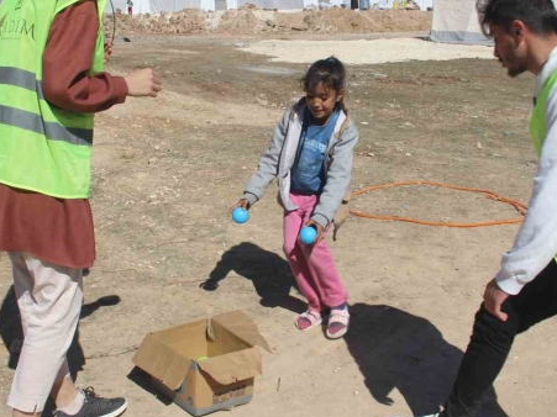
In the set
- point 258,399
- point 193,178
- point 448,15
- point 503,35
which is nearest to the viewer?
point 503,35

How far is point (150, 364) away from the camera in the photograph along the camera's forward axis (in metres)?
3.56

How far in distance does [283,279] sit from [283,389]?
144 centimetres

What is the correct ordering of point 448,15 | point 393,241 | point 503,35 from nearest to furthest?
point 503,35 < point 393,241 < point 448,15

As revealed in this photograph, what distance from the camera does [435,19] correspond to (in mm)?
31353

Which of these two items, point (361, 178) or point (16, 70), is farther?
point (361, 178)

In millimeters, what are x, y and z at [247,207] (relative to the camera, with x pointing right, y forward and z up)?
(-166, 4161, 4)

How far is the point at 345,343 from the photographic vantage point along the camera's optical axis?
4.23m

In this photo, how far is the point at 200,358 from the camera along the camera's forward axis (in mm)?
3928

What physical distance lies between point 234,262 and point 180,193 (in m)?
1.69

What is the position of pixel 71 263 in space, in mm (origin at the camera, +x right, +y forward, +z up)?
(-748, 2800, -198)

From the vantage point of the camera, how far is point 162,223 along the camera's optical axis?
606 centimetres

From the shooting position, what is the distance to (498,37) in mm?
2726

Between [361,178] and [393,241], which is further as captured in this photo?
[361,178]

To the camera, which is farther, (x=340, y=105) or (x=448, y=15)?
(x=448, y=15)

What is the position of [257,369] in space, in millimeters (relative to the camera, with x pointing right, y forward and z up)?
(-92, 3432, -708)

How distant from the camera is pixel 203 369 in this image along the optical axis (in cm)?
333

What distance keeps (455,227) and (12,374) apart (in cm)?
364

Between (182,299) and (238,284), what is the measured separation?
434 mm

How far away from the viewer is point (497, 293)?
268 centimetres

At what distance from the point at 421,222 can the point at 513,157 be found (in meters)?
3.47

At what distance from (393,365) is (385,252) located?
165 centimetres

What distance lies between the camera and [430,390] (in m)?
3.76
